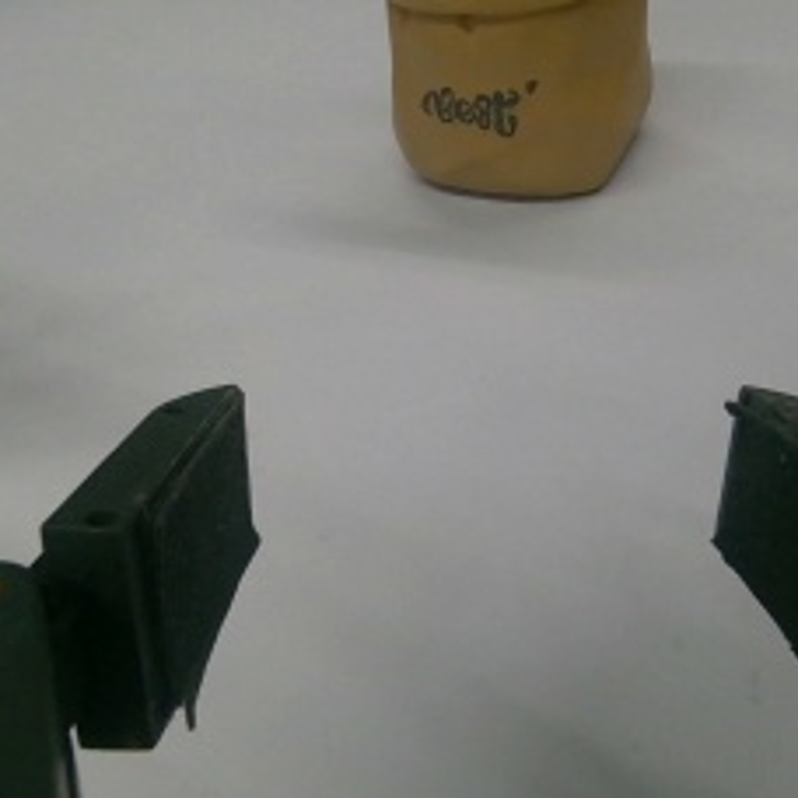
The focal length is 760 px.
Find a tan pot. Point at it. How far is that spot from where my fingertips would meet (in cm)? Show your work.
Where the fingertips would meet: pixel (485, 464), depth ~ 11.2 cm
Tan pot: pixel (523, 78), depth ~ 21.0 cm
Forward = object depth - fingertip depth = 21.0 - 11.2 = 9.8 cm
Right of the fingertips ~ 1.8 cm
Down from the fingertips ~ -10.1 cm
Straight-line distance = sqrt(forward**2 + right**2 + down**2) = sqrt(9.8**2 + 1.8**2 + (-10.1)**2) = 14.2 cm
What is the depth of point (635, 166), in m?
0.25
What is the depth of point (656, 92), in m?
0.28
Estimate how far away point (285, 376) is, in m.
0.21
